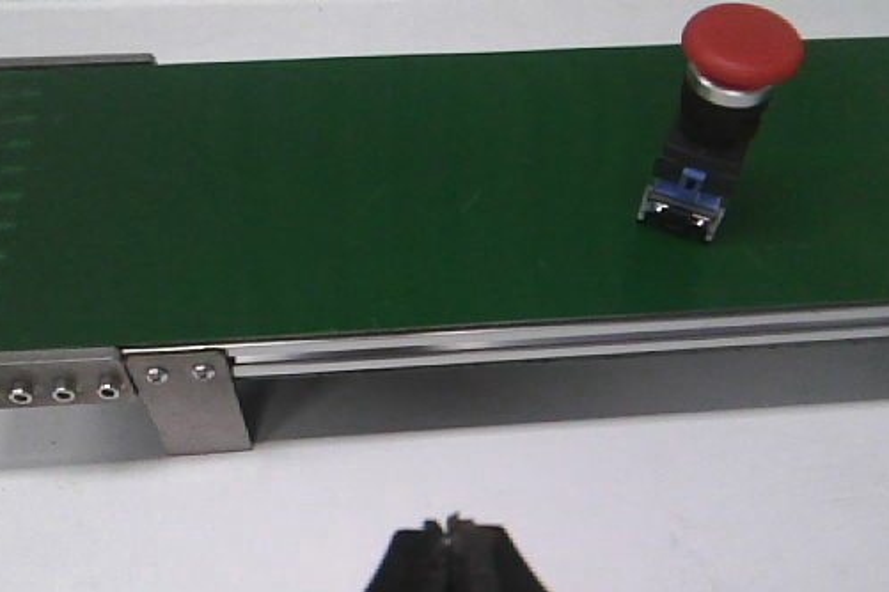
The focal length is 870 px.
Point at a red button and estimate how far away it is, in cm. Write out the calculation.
Location: (739, 45)
Opposite edges: (684, 46), (802, 46)
Apparent size = 802 - 684 = 118 px
True size ≈ 3.7 cm
Depth = focal length * true size / apparent size = 870 * 3.7 / 118 = 27.3 cm
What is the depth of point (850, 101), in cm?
37.4
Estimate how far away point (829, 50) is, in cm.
39.2
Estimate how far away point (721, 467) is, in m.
0.36
